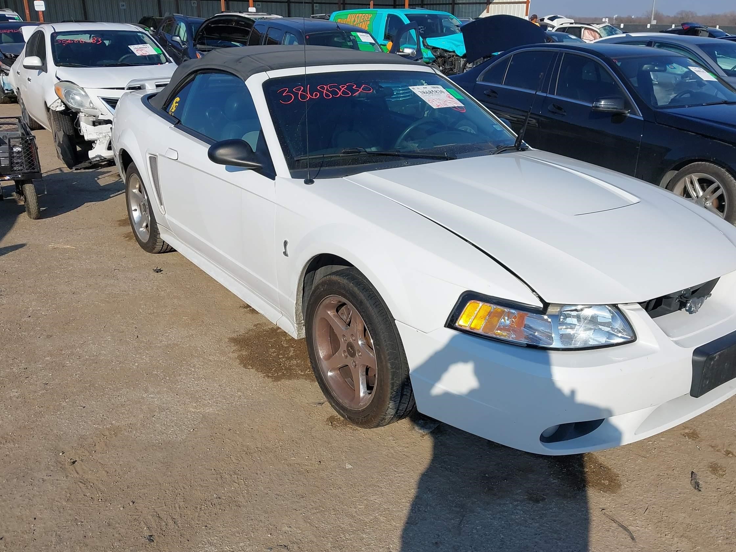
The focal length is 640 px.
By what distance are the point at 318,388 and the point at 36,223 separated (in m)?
3.94

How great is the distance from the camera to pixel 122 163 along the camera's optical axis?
5.20 m

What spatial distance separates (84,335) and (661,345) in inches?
126

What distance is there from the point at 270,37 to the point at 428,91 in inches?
329

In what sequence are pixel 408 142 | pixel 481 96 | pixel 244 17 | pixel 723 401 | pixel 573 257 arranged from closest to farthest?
pixel 573 257 < pixel 723 401 < pixel 408 142 < pixel 481 96 < pixel 244 17

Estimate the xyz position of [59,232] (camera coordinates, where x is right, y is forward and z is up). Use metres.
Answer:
(-2.73, 5.71, 0.38)

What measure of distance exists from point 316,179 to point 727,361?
6.36 feet

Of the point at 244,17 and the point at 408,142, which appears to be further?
the point at 244,17

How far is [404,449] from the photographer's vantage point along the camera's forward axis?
2866mm

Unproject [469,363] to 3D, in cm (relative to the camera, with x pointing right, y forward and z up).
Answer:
(37, 235, -32)

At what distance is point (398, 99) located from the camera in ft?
11.9

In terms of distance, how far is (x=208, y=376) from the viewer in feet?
11.4

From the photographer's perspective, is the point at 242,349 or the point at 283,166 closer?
the point at 283,166

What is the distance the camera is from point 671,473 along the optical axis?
2.71 metres

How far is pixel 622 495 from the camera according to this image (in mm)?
2580

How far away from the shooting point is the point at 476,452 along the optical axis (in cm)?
287

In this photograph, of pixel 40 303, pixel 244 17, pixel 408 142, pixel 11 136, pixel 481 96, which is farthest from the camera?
pixel 244 17

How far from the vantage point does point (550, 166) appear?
3486 mm

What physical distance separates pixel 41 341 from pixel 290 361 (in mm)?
1508

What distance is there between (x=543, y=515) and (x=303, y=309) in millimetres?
1465

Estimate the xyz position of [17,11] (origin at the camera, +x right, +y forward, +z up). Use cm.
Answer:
(-1621, 2999, 1226)

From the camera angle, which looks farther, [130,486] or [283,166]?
[283,166]

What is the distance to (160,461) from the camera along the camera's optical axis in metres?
2.79
